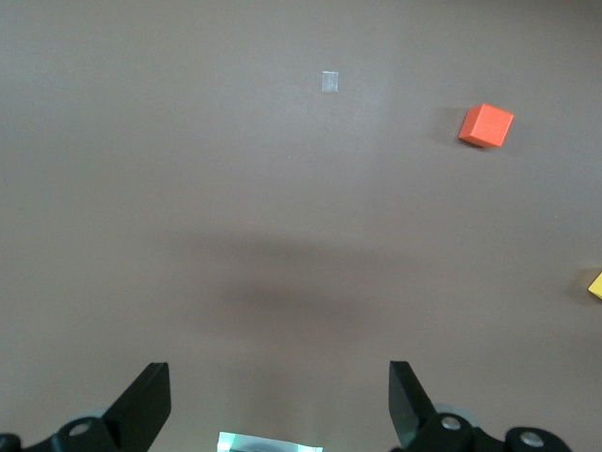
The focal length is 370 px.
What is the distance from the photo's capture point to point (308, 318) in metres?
0.64

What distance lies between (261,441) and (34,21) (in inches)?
31.47

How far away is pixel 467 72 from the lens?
1.845ft

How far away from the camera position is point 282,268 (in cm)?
62.9

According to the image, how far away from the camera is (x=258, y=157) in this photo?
59.6 centimetres

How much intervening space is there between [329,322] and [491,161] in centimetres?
37.6

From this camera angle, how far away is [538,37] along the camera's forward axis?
21.66 inches

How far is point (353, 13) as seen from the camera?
0.55m

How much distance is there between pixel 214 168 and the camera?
0.60m

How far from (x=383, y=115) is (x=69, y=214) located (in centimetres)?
54.1

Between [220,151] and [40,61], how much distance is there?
308mm

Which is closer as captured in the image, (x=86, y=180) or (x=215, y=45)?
(x=215, y=45)

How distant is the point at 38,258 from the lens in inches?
25.10

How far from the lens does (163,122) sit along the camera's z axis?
1.934 feet

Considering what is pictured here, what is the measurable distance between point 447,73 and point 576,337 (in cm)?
50.5

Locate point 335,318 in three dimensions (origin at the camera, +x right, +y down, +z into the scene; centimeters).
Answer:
(6.1, 16.0, 64.3)

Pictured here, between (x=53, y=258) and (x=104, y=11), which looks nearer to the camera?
(x=104, y=11)

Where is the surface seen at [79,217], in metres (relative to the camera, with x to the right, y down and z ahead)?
(-0.372, -0.014, 0.622)

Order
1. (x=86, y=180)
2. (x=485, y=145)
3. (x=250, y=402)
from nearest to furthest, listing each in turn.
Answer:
(x=485, y=145) < (x=86, y=180) < (x=250, y=402)

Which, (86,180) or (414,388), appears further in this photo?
(86,180)

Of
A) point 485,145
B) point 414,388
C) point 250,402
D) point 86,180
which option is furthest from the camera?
point 250,402

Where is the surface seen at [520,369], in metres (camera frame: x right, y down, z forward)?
(0.391, 0.257, 0.651)

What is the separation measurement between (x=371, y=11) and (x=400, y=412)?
0.57 m
